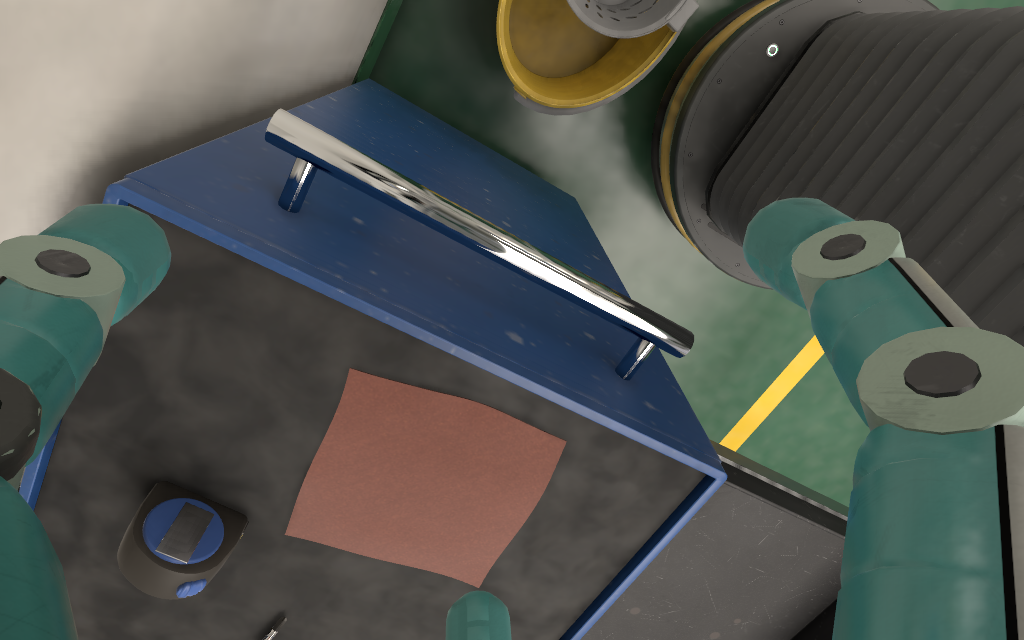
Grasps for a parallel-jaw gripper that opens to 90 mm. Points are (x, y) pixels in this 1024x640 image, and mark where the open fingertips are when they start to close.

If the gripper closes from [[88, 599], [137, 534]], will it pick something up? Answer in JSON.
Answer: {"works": false, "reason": "finger_hits_object"}

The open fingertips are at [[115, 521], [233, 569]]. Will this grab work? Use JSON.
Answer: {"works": true}

